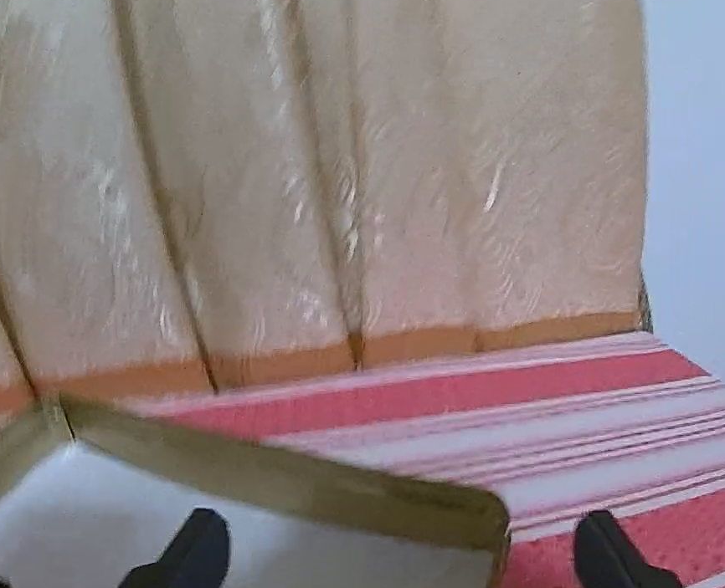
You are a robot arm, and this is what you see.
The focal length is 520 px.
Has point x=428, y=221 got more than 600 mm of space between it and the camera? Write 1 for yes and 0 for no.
0
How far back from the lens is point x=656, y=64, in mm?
420 mm
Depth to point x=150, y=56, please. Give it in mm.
311 mm
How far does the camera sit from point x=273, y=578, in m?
0.195 m
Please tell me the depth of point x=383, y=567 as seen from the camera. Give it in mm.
193 mm
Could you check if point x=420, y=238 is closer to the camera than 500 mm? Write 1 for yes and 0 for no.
1
